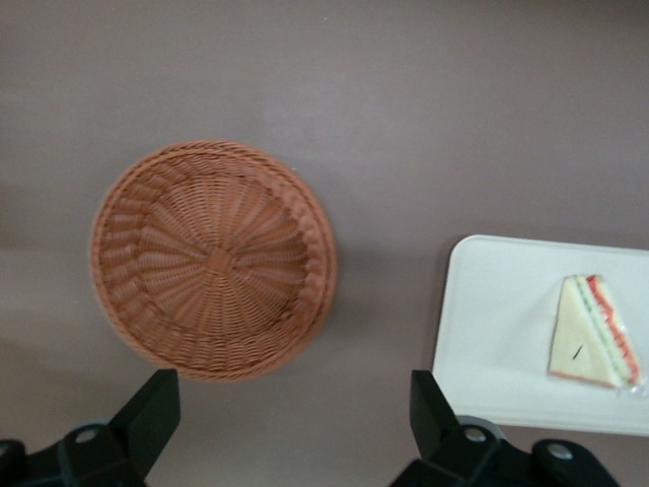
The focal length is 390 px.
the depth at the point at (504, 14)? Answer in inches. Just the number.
18.6
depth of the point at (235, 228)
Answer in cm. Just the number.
49.9
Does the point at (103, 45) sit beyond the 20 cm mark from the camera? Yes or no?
yes
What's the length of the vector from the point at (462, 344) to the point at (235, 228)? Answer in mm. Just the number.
344
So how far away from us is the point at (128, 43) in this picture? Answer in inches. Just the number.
18.6
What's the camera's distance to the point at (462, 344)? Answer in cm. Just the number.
54.1
